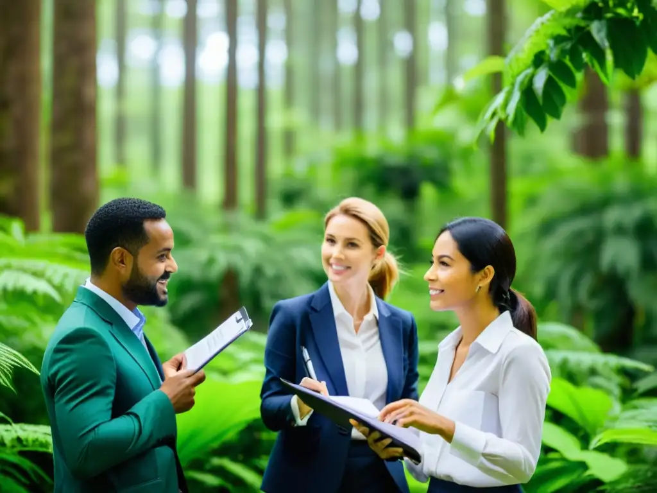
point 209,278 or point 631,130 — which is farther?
point 631,130

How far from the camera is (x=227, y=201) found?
12.4 m

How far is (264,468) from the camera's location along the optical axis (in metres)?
4.62

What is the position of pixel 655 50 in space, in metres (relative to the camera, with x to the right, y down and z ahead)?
(1.48, -0.89, 3.46)

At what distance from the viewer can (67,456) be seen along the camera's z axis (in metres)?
2.20

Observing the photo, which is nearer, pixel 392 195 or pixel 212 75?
pixel 392 195

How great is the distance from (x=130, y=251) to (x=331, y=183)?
12.5 m

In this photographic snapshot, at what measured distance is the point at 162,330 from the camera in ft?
19.0

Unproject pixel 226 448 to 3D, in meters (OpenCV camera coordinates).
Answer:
(-0.64, 1.27, 4.80)

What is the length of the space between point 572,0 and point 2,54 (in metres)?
5.31

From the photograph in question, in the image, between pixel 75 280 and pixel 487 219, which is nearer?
pixel 487 219

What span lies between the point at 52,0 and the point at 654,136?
793 inches

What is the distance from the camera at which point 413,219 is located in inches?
513

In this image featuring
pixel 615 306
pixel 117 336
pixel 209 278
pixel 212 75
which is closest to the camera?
pixel 117 336

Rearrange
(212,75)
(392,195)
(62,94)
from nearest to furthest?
1. (62,94)
2. (392,195)
3. (212,75)

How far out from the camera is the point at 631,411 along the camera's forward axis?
4.30 meters

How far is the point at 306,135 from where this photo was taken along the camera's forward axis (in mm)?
23062

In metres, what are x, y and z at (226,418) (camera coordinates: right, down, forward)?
(-0.54, 0.90, 4.02)

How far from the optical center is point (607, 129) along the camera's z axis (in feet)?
37.6

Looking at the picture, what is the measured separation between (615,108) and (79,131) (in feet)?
40.2

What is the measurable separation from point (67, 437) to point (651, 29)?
2857 millimetres

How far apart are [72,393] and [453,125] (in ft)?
52.1

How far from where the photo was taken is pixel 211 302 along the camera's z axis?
403 inches
